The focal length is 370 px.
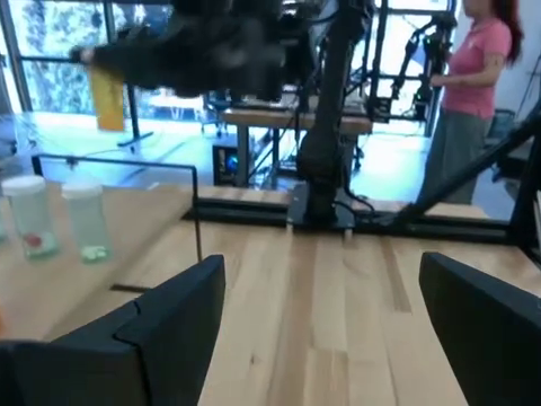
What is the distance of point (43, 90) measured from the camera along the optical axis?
13.477 ft

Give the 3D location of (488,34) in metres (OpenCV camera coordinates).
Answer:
(1.051, -0.813, 1.699)

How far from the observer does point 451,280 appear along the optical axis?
0.09 m

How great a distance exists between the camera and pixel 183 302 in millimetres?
76

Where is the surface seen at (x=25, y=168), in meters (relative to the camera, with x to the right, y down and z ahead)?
(-2.085, -0.292, 3.194)

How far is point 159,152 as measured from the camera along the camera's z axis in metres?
3.59

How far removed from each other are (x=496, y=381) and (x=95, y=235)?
0.29 metres

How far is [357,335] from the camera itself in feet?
1.40

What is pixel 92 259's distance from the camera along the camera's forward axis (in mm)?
296

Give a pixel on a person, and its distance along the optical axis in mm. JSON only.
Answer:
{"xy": [469, 84], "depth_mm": 1766}

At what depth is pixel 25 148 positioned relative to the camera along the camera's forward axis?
3605 mm

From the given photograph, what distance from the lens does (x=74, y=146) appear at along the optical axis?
3.69 meters

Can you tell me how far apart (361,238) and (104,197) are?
43.0 centimetres

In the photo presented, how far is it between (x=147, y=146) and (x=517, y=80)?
378.5 cm

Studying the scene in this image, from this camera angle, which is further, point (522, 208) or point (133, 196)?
point (522, 208)

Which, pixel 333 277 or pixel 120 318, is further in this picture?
pixel 333 277

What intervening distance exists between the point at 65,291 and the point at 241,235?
40.9cm

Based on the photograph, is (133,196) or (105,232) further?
(133,196)
